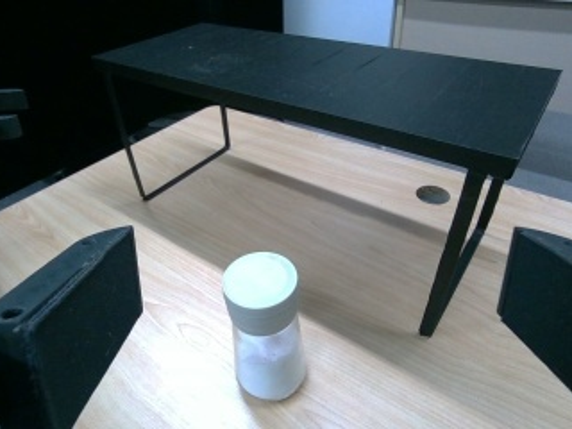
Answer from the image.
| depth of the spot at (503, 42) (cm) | 149 |
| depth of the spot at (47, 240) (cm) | 49 |
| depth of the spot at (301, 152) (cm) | 66 |
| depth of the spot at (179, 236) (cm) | 49 |
